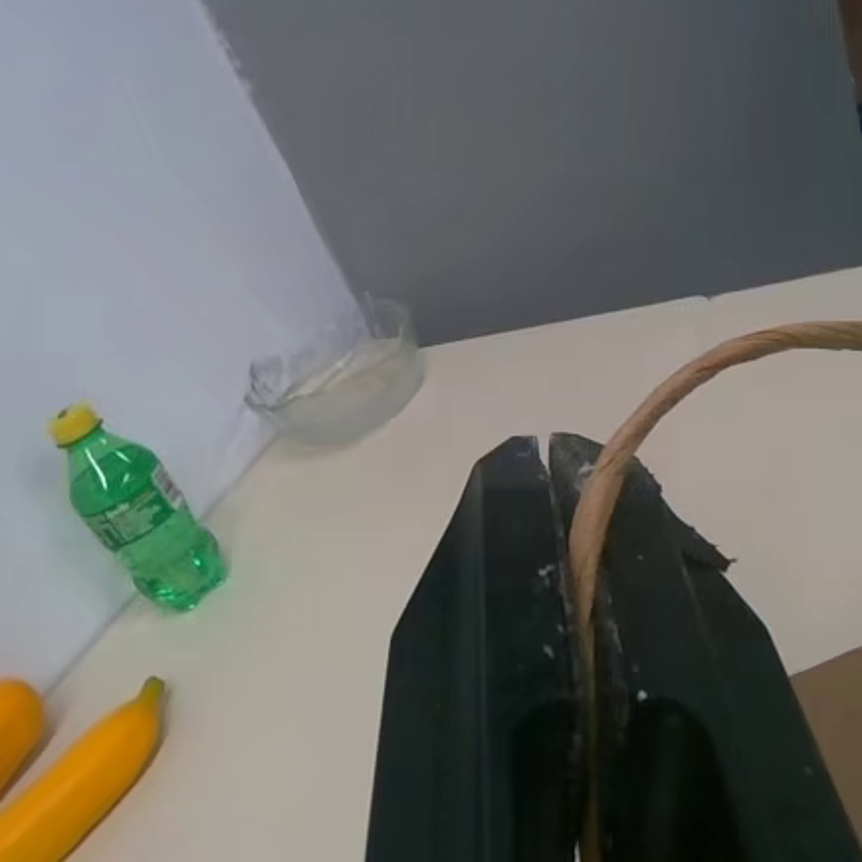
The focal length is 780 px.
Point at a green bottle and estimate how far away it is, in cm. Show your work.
Position in the image: (125, 496)
Edges: (59, 413), (204, 594)
Size in the image = sqrt((204 - 59)^2 + (594 - 413)^2) = 232 px
Physical size ≈ 16.3 cm
Depth = focal length * physical size / size in the image = 780 * 16.3 / 232 = 54.8 cm
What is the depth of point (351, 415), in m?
0.660
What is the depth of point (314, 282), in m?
0.815
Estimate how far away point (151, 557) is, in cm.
53.3
